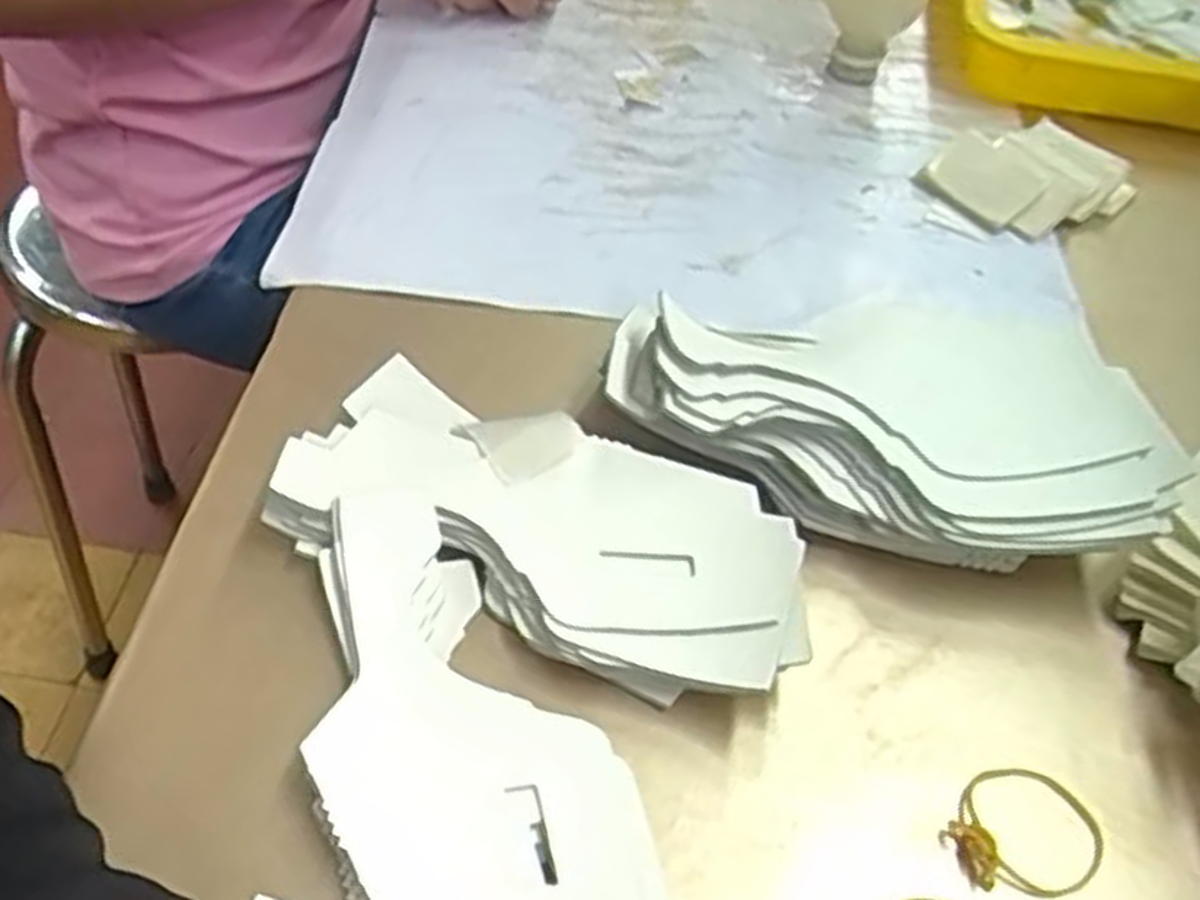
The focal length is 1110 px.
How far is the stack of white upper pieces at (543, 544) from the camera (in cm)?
41.4
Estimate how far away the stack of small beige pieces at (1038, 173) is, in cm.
57.4
